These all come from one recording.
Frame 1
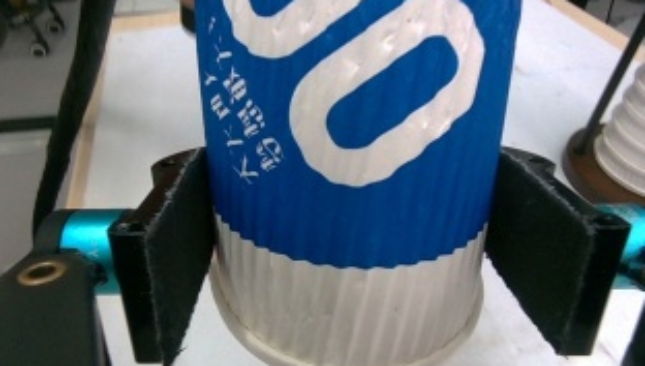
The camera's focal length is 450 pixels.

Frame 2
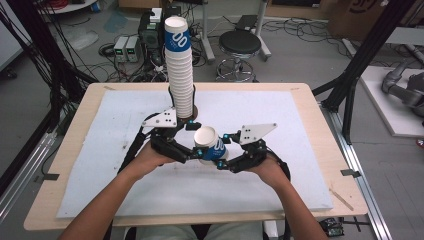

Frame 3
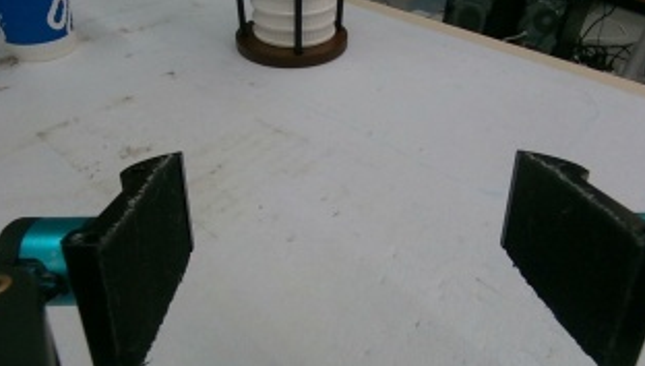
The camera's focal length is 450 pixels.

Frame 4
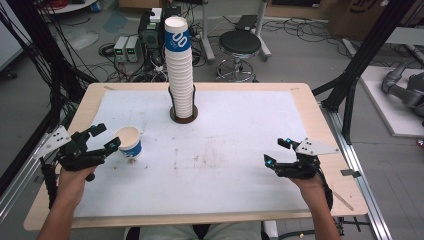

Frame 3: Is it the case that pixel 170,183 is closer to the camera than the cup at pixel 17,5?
Yes.
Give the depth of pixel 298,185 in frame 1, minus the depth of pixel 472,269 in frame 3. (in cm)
-14.8 cm.
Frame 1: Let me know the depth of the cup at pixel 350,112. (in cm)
Roughly 7.5 cm.
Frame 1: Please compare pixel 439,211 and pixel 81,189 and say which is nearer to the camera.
Pixel 439,211.
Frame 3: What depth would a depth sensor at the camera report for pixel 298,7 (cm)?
Roughly 37.3 cm.
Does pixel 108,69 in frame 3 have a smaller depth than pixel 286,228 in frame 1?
No.
